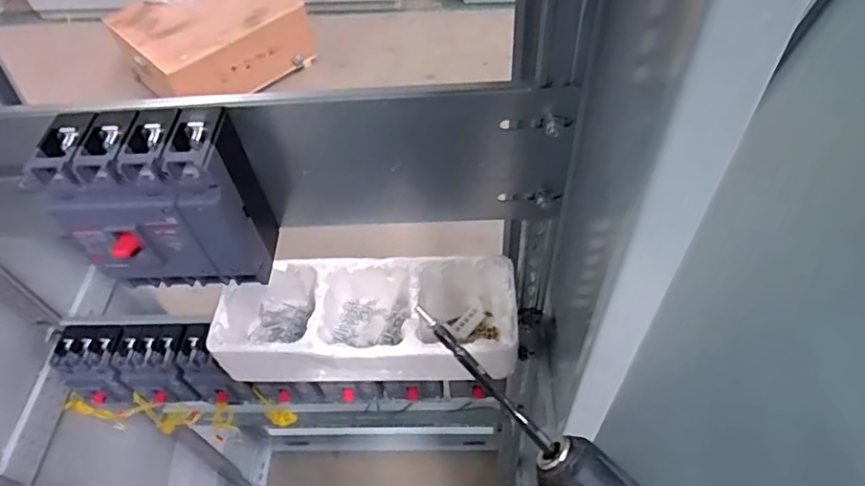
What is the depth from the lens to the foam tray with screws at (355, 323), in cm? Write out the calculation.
Edges: (212, 321), (517, 317)
True size across the line of sight: about 36.6 cm
Apparent size = sqrt((517 - 212)^2 + (321 - 317)^2) = 305 px
Focal length: about 570 px
Distance from the camera = focal length * true size / apparent size = 570 * 36.6 / 305 = 68.4 cm
